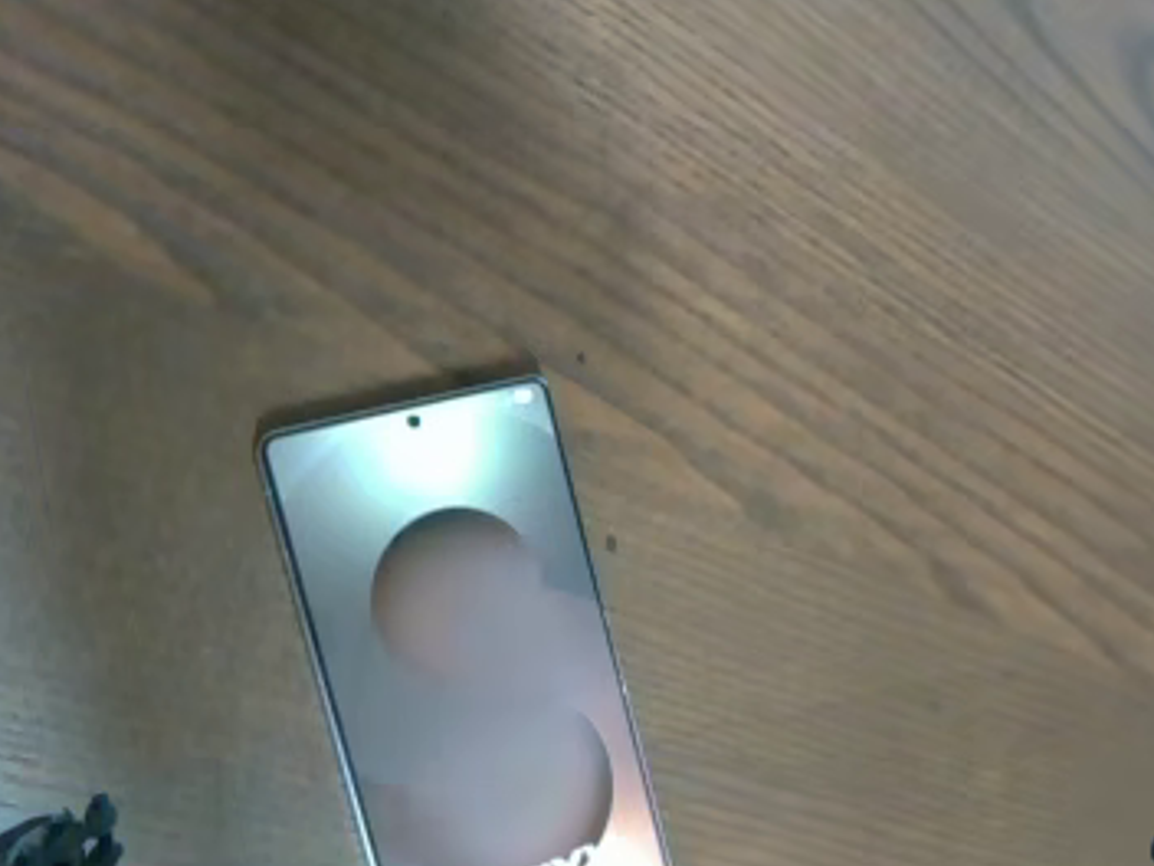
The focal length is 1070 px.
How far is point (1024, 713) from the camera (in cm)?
38.7
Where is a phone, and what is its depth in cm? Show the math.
Position in the image: (414, 487)
Endpoints: (340, 748), (619, 676)
Apparent size = √((619 − 340)² + (748 − 676)²) = 288 px
Real size ≈ 7.5 cm
Depth = focal length × real size / apparent size = 1070 × 7.5 / 288 = 27.9 cm
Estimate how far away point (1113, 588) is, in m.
0.417
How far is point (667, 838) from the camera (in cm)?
31.0
